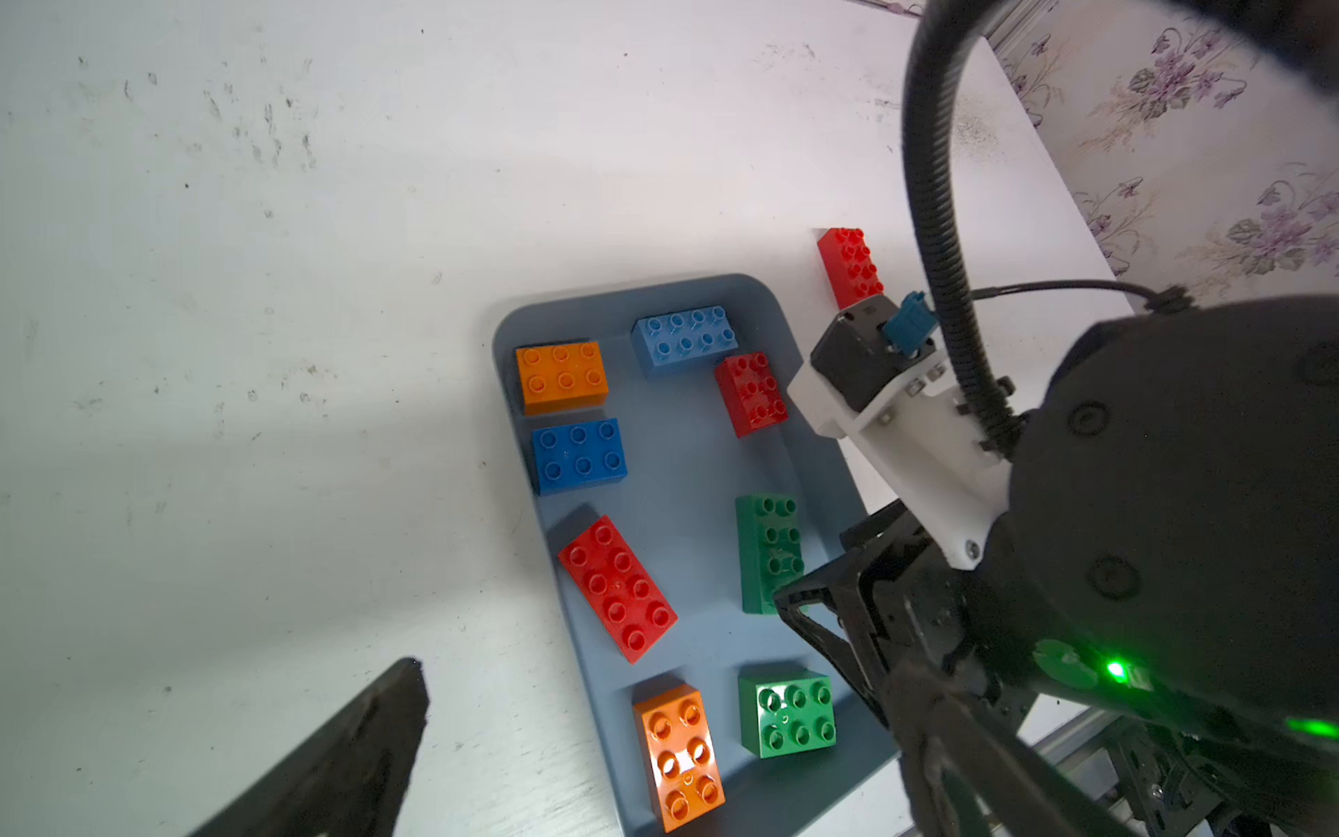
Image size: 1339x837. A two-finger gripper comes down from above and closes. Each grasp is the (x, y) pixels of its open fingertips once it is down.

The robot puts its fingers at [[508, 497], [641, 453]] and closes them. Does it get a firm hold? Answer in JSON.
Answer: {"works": true}

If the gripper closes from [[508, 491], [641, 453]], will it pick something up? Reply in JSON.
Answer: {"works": true}

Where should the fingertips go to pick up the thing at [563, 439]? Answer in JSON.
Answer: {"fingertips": [[500, 448], [646, 474]]}

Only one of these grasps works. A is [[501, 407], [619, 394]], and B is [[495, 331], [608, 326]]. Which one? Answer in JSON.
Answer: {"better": "A", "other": "misses"}

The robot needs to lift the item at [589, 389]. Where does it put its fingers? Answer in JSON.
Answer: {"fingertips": [[502, 389], [614, 381]]}

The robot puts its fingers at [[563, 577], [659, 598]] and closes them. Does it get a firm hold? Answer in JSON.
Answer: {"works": false, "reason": "too_narrow"}

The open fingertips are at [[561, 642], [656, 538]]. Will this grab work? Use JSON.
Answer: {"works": true}

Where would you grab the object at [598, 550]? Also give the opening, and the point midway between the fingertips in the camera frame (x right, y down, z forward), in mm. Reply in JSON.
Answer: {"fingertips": [[572, 625], [649, 554]], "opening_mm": 54, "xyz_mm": [-27, 89, 254]}

